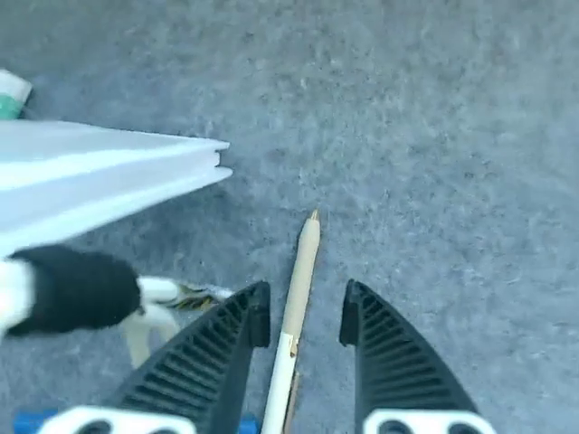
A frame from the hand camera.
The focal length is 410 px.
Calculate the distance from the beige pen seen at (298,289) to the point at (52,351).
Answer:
0.152 metres
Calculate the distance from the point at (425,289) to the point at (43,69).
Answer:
0.277 metres
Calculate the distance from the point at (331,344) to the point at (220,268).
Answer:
0.075 metres
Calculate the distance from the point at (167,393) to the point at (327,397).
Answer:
0.155 metres
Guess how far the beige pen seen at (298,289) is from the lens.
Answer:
0.221 metres
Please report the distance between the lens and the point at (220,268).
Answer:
0.234 metres
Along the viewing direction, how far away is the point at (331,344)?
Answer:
0.223 metres
